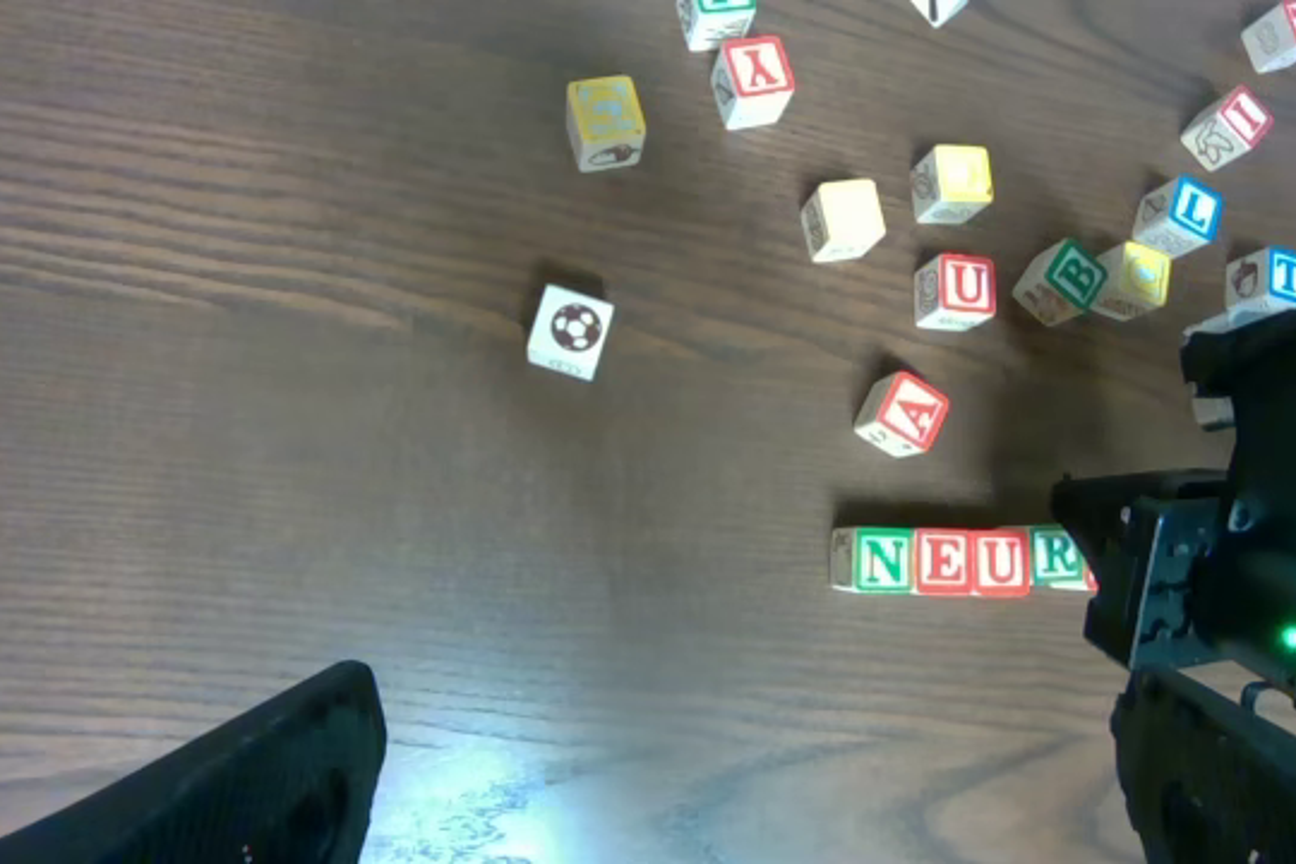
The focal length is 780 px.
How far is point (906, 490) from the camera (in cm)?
39.8
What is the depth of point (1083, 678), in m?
0.408
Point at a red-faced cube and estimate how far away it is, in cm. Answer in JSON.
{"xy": [958, 279], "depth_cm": 38.9}
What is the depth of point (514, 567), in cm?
34.7
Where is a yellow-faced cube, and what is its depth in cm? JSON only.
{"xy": [954, 176], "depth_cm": 39.6}
